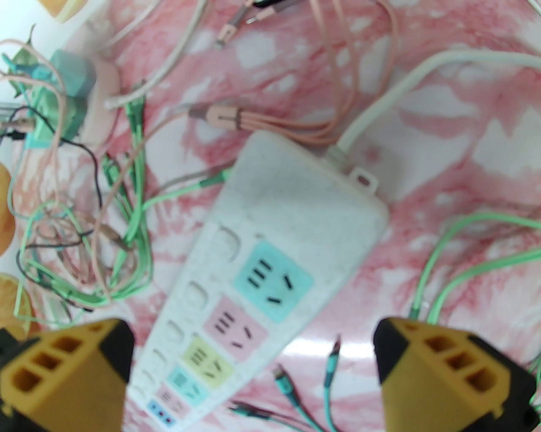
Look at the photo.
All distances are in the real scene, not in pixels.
The estimated distance from the spot at pixel (162, 372) to the spot at pixel (183, 292) is 92mm.
Of the spot at pixel (387, 28) and the spot at pixel (80, 120), the one in front from the camera's view is the spot at pixel (387, 28).
The distance between the lens and the spot at pixel (181, 177) is 197mm.
The spot at pixel (478, 165) lies at roughly 108mm from the camera.
Between the spot at pixel (250, 353) and the spot at pixel (162, 372), the one that lies farther from the camera is the spot at pixel (162, 372).
The picture puts the spot at pixel (183, 292) at a depth of 165mm.
